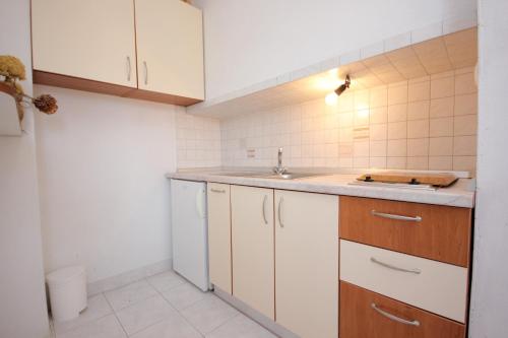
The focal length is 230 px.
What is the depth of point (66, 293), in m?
1.45
